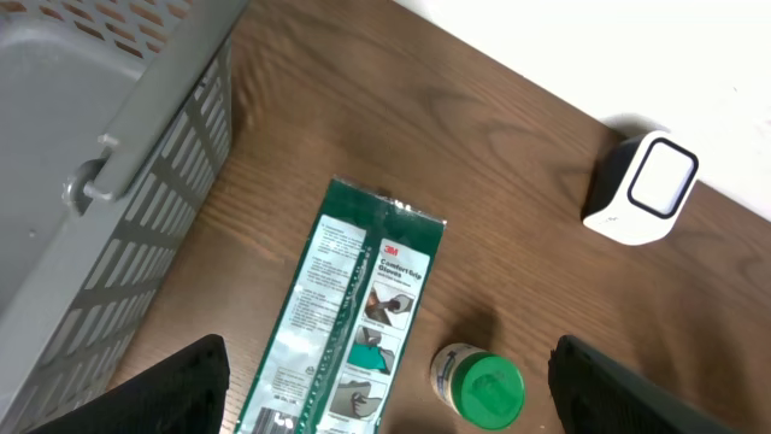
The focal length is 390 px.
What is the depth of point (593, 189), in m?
0.520
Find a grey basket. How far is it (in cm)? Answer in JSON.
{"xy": [133, 142], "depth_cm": 13.8}
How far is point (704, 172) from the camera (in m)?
0.560
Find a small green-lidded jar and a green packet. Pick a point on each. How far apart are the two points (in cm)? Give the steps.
Small green-lidded jar: at (477, 381), depth ≈ 35.8 cm
Green packet: at (322, 383), depth ≈ 38.7 cm
Offset across the image ≈ 14.8 cm
Depth offset = 38.7 − 35.8 = 2.9 cm
Straight-line distance = √(offset across the image² + depth offset²) = √(14.8² + 2.9²) = 15.1 cm
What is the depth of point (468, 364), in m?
0.365
